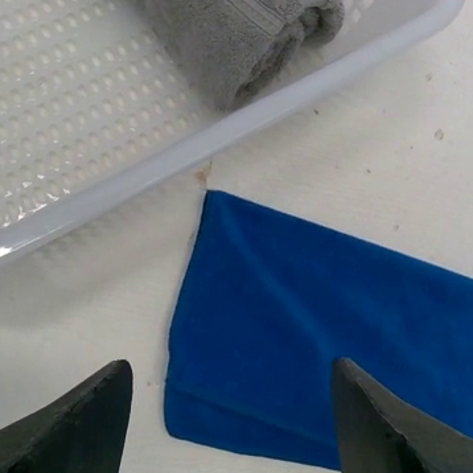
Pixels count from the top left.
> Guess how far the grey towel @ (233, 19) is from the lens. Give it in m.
0.267 m or so.
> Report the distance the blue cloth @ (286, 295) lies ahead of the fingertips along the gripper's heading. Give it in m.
I'd say 0.145 m.
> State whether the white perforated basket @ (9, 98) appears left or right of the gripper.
The white perforated basket? left.
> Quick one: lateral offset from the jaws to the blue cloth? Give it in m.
About 0.026 m right.
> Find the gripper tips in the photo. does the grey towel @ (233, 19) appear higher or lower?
In the photo, the grey towel @ (233, 19) appears higher than the gripper tips.
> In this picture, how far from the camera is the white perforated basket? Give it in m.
Approximately 0.325 m.
